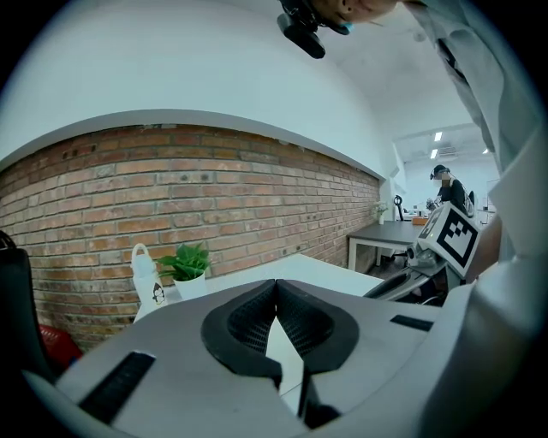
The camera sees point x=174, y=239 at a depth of 448mm.
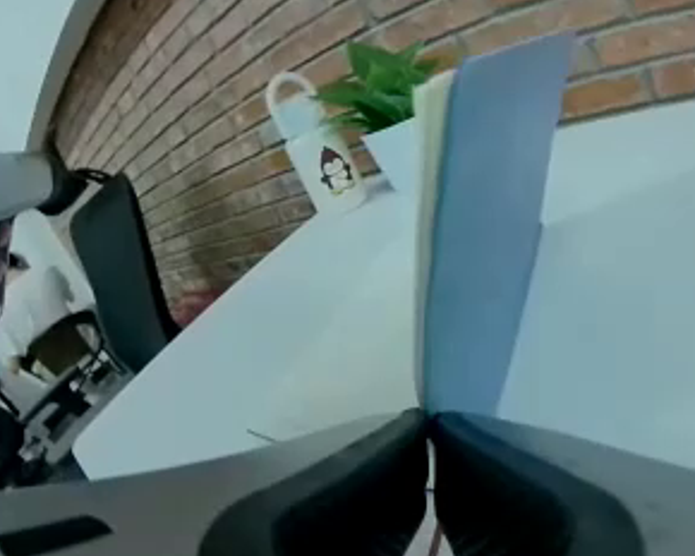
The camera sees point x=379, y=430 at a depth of 101mm.
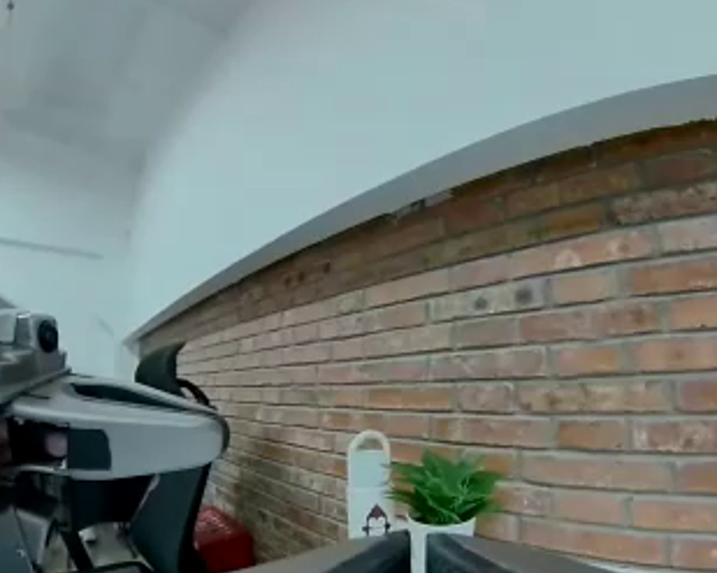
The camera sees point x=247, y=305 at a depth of 1337mm.
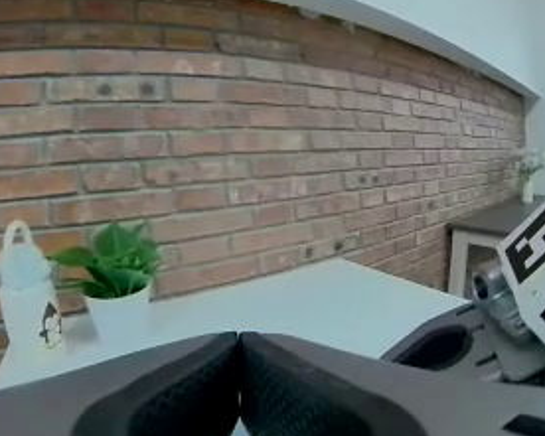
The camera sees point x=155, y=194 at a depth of 587mm.
